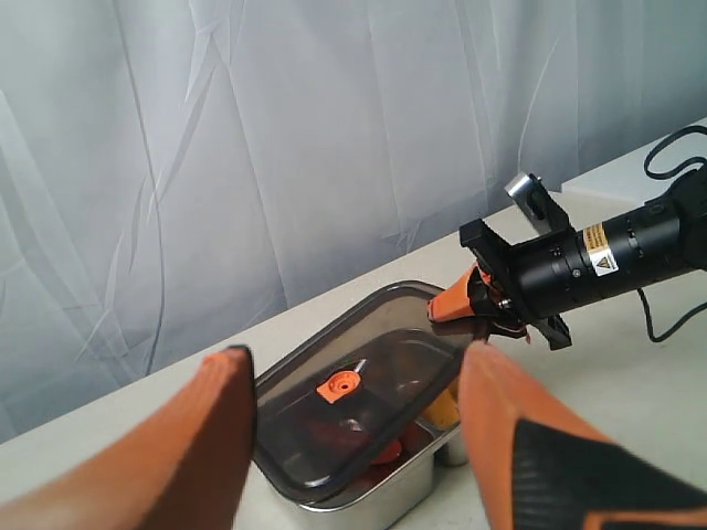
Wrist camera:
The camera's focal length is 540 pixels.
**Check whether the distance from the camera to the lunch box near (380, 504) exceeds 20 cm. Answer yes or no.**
yes

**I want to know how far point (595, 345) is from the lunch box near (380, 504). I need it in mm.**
325

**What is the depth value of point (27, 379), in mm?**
680

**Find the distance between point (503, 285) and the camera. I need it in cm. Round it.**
44

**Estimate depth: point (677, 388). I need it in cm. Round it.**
52

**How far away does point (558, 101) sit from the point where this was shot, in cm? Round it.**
110

